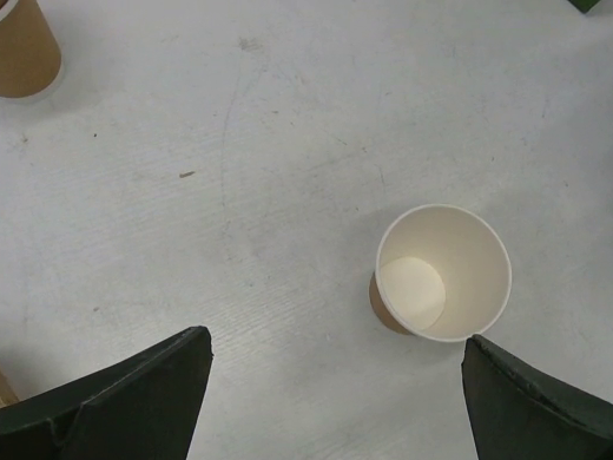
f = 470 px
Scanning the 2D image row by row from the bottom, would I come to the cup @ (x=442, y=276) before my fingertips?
No.
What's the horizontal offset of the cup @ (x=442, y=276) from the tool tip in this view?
Right: 8 centimeters.
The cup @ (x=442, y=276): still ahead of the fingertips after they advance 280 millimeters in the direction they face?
No.
